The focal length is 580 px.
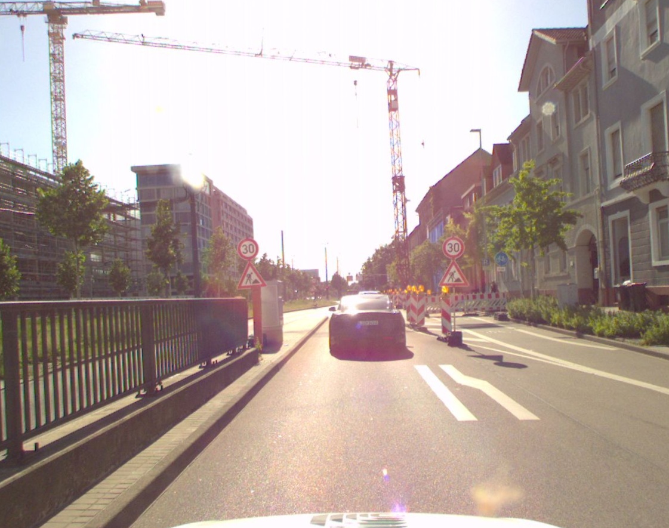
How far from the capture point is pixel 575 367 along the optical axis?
1097 cm

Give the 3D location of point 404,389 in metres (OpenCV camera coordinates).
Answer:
(1.10, 1.94, 8.91)

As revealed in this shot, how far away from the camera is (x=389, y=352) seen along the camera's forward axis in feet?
46.1

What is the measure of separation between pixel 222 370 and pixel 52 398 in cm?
440

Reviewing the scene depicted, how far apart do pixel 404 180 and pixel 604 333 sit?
48611 millimetres

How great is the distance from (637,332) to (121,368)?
14307 millimetres

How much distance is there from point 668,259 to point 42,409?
21.6 m

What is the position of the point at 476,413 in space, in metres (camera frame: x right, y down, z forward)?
(1.75, 1.83, 6.99)

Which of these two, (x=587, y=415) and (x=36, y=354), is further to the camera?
(x=587, y=415)

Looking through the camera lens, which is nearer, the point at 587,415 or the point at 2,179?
the point at 587,415

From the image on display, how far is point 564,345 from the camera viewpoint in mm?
14543

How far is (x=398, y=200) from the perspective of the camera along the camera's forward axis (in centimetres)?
6391

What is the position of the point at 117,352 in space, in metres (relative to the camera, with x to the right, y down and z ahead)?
(-2.01, 0.81, 5.38)

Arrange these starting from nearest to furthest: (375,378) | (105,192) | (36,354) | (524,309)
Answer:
(36,354), (375,378), (105,192), (524,309)

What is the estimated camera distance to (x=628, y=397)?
7902mm

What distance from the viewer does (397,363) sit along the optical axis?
39.8 ft

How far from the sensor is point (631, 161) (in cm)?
2302

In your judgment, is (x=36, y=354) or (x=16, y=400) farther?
(x=36, y=354)

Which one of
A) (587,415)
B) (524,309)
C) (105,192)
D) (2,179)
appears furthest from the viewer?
(2,179)

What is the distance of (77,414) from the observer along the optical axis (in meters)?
4.42

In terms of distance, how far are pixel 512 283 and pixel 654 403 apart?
1383 inches

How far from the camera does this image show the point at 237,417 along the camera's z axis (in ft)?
23.3

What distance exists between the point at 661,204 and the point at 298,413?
1875cm
